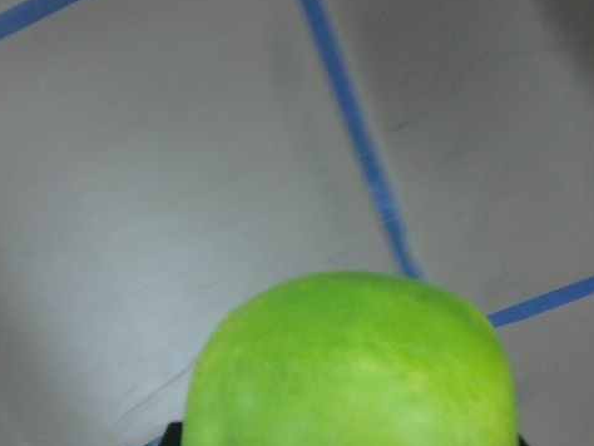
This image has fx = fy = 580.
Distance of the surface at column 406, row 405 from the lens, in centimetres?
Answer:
11.6cm
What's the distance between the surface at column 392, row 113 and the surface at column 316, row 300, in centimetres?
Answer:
16.9cm
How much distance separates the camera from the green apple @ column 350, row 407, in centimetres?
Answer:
11.6cm
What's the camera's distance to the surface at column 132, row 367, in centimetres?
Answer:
32.4cm
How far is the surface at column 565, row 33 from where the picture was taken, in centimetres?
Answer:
27.1cm
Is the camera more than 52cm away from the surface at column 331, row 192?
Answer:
no
